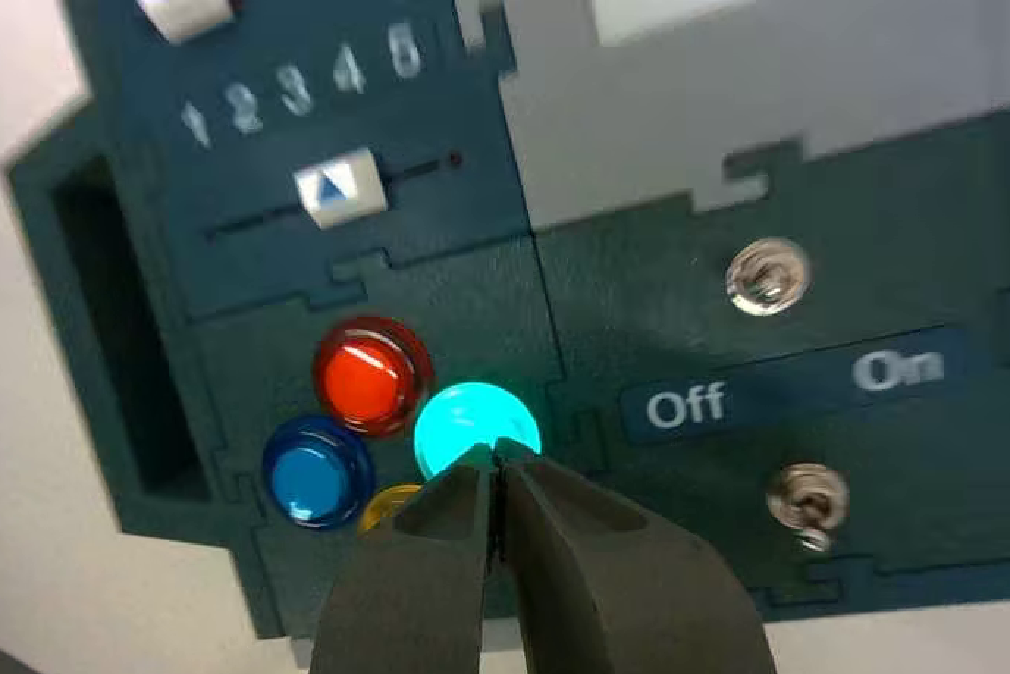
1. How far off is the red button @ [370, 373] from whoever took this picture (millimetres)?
158 millimetres
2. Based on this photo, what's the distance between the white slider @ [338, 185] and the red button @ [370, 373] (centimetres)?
4.6 centimetres
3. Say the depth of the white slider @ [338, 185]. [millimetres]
145 millimetres
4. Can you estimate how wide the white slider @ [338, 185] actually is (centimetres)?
1.9 centimetres
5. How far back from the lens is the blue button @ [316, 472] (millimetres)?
166 millimetres
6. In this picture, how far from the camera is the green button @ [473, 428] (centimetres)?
15.6 centimetres
